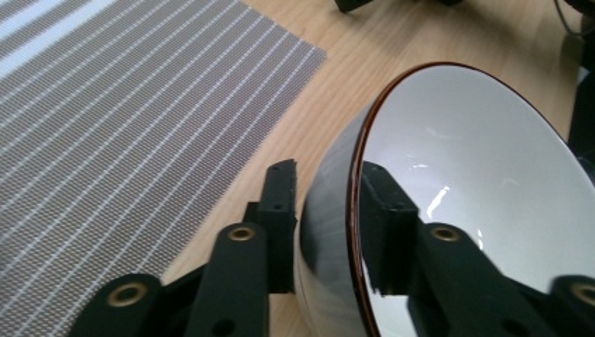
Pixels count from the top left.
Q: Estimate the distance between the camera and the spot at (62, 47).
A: 7.9 inches.
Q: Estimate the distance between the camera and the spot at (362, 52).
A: 10.3 inches.
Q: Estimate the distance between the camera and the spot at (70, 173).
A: 6.8 inches.
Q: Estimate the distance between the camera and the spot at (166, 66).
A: 8.4 inches.
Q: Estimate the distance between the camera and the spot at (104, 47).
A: 8.2 inches.
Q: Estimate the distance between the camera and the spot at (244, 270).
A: 2.4 inches.
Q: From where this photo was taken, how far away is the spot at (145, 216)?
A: I'd estimate 6.8 inches.
